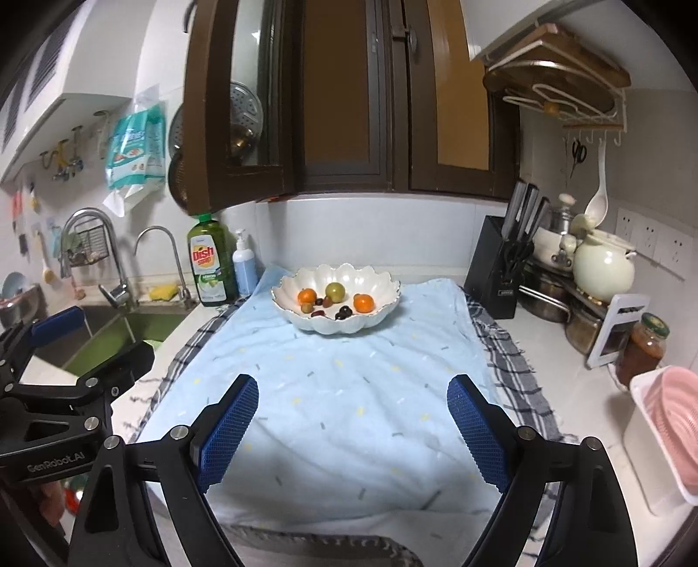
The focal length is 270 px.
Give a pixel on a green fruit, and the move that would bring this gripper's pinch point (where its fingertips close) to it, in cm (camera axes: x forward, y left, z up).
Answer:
(335, 291), offset (50.2, 4.2, 5.6)

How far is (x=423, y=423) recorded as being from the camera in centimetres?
33.7

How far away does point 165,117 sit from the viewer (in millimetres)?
513

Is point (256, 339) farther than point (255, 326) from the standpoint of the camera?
No

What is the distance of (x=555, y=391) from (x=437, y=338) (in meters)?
0.263

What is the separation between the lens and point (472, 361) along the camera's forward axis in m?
0.433

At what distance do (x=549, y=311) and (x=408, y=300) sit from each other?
0.380 m

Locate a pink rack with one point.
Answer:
[672,436]

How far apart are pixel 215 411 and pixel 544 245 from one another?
71.7 centimetres

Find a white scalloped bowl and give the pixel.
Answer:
(384, 312)

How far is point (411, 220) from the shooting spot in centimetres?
67.6

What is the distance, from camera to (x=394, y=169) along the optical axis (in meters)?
0.683

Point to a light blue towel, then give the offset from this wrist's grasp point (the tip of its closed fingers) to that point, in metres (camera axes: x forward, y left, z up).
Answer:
(332, 393), offset (0.267, 0.033, -0.107)

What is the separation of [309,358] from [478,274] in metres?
0.450

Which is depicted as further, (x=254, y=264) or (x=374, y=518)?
(x=254, y=264)

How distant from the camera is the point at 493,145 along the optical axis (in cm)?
62.5

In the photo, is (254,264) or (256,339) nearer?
(256,339)

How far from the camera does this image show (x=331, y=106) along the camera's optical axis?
66.3 centimetres

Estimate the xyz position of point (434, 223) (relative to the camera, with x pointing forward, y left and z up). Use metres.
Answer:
(0.678, -0.218, 0.204)

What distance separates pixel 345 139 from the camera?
716 millimetres

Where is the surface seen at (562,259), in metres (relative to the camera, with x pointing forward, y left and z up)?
(0.499, -0.507, 0.097)
